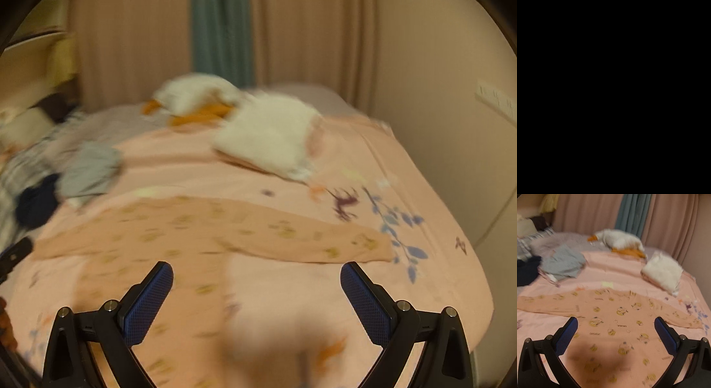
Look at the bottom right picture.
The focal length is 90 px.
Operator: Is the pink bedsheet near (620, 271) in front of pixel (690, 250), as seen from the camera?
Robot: yes
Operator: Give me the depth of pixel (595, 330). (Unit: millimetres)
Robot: 274 millimetres or so.
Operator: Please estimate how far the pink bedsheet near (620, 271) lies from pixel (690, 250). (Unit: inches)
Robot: I'd say 58.1 inches.
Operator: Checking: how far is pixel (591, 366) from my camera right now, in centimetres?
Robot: Approximately 18.0 centimetres.
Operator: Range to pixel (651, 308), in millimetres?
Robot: That's 391 millimetres.
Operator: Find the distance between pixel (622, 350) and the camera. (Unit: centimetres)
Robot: 23.1 centimetres from the camera.
